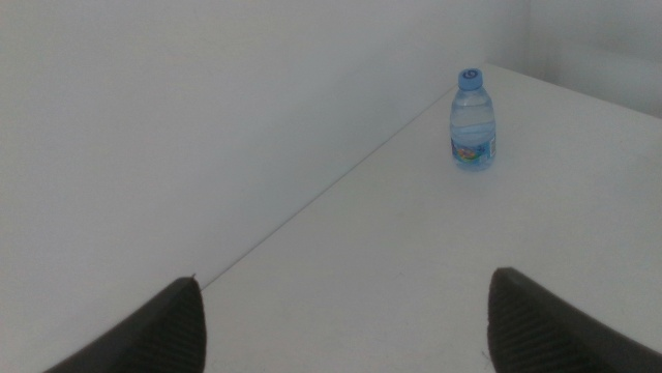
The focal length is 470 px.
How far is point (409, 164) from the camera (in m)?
0.781
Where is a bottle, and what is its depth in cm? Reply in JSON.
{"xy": [472, 112], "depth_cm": 65.3}
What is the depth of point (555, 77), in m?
1.009
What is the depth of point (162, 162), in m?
0.572
